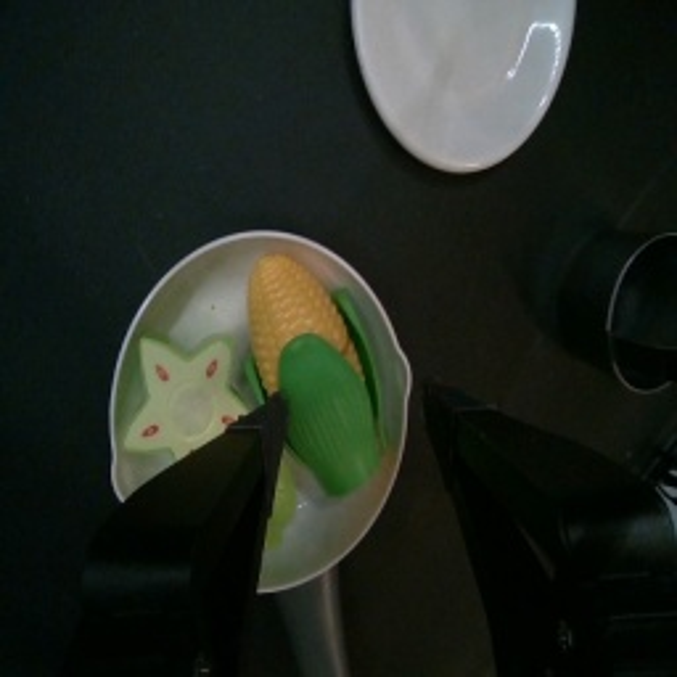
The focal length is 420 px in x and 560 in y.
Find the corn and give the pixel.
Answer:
[297, 313]

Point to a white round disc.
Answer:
[464, 75]

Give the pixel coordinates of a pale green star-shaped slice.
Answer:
(181, 398)

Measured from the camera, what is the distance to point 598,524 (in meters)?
0.071

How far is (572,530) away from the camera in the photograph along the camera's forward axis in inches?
2.80

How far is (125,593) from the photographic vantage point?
69 millimetres

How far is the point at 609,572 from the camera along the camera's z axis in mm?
71

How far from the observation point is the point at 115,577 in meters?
0.069

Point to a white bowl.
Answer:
(165, 297)

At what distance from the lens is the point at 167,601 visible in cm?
6.9
